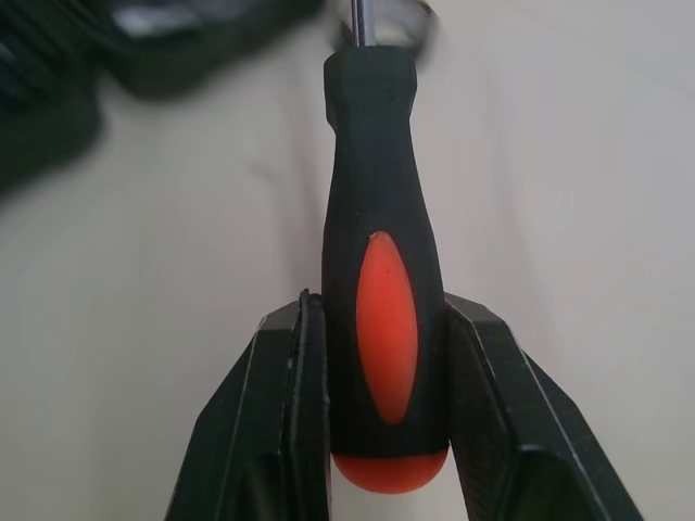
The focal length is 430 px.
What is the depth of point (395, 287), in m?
0.078
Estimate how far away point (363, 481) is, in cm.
7.7
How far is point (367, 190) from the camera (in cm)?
8.5
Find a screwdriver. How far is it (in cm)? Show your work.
Position in the image: (382, 290)
Edge pixels: (323, 249), (434, 243)
Size in pixels = √((434 − 323)² + (249 − 243)²) = 111 px
Physical size ≈ 2.2 cm
Depth = focal length × physical size ÷ size in pixels = 430 × 2.2 ÷ 111 = 8.5 cm
